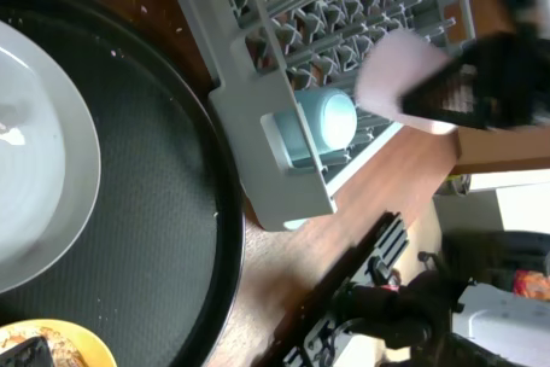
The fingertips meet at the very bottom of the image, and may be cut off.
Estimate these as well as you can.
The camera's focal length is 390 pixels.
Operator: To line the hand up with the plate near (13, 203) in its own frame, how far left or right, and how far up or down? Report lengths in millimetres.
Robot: left 168, then down 42
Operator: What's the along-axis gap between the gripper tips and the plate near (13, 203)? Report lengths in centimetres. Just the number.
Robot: 18.6
